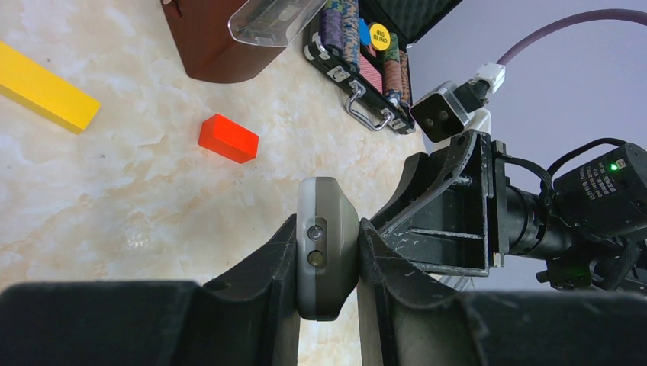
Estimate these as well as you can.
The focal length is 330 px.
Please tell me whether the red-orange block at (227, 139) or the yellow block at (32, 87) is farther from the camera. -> The red-orange block is further away.
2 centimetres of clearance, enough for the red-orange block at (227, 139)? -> Nope.
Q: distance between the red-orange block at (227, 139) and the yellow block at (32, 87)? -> That's roughly 13.7 centimetres.
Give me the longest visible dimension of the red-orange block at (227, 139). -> My estimate is 5.5 centimetres.
